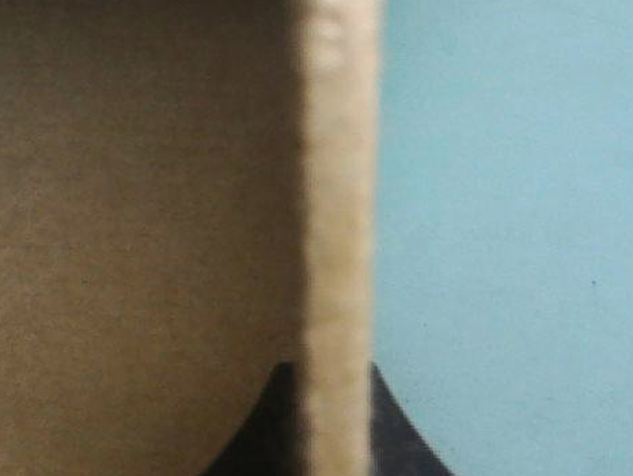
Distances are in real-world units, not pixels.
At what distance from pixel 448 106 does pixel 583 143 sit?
0.081 metres

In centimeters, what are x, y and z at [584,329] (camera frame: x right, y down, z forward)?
(14.3, 4.9, 36.1)

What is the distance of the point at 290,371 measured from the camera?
114 mm

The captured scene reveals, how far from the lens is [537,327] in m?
0.361

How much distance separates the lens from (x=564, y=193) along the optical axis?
0.386 m

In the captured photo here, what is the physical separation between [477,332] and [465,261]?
40mm

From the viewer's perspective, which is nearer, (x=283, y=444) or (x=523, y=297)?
(x=283, y=444)

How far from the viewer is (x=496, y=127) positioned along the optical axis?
15.74 inches

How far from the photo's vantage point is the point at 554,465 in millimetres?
339

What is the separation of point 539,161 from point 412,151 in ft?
0.243

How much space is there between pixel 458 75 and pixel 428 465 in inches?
14.05

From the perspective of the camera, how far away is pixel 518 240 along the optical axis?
1.237ft

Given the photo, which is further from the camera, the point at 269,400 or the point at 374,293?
the point at 374,293

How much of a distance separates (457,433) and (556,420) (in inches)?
2.02

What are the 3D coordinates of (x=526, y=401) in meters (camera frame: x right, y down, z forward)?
(0.108, 0.085, 0.349)

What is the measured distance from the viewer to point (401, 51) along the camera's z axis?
417 mm

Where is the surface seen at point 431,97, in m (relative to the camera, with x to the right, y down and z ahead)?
(0.070, -0.085, 0.406)

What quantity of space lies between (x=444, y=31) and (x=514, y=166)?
9.9 cm

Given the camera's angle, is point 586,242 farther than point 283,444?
Yes

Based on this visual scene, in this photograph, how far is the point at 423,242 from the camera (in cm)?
37.7

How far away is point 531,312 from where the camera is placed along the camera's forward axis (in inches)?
14.33
